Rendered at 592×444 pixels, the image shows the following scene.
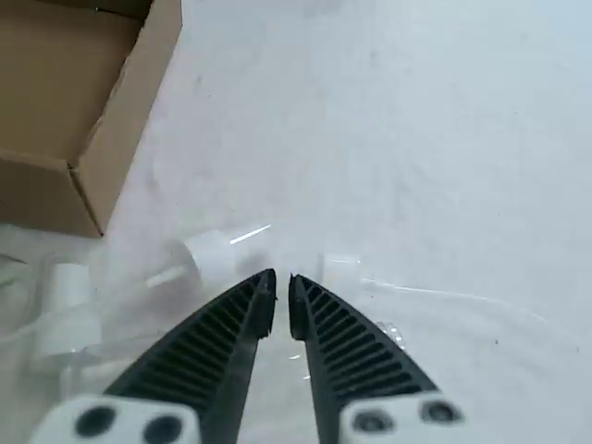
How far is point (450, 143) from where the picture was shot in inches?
11.28

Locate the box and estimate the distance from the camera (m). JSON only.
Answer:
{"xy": [102, 140], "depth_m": 0.186}

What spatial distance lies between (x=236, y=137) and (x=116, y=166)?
73 mm

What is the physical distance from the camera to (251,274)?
8.38 inches

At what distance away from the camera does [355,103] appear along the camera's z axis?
28.8 centimetres

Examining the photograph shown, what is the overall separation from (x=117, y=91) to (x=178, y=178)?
58 mm

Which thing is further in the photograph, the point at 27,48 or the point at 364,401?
the point at 27,48

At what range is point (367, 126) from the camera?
280 mm

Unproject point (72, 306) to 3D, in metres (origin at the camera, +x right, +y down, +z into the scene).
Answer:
(-0.103, 0.037, 0.185)

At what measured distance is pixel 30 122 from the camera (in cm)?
23.1

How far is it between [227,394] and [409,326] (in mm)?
146

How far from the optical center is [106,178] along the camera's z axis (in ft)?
0.662

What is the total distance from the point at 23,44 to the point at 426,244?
27.3 centimetres

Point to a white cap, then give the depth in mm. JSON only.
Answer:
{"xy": [210, 254], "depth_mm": 201}

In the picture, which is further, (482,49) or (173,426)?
(482,49)

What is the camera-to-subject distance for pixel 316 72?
0.295 m

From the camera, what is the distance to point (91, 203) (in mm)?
189

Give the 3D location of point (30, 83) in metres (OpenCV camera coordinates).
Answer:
(-0.160, -0.081, 0.242)

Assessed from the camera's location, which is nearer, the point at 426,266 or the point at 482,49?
the point at 426,266
